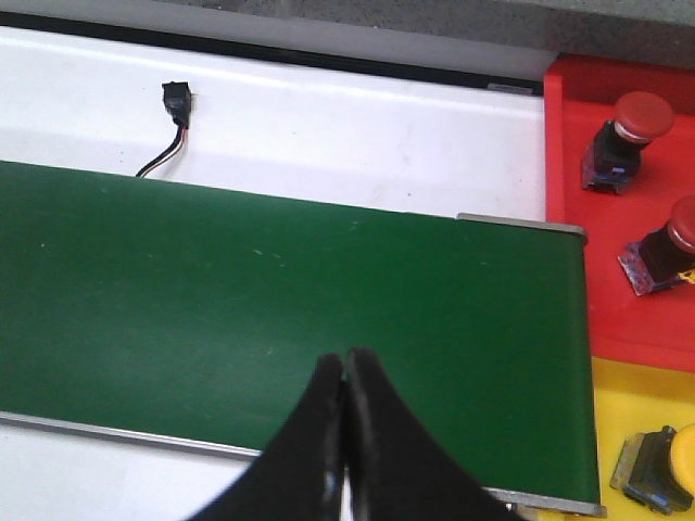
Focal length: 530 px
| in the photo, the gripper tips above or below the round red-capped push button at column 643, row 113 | below |
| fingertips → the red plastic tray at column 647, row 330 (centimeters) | 32.1 |
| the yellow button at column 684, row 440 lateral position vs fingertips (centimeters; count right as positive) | +16.3 |
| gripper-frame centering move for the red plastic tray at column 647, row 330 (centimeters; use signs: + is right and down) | [+20.0, +10.9] |
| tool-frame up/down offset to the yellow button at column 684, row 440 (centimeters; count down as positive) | +11.0 |
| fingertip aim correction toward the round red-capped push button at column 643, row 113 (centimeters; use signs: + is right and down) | [+19.1, -3.0] |
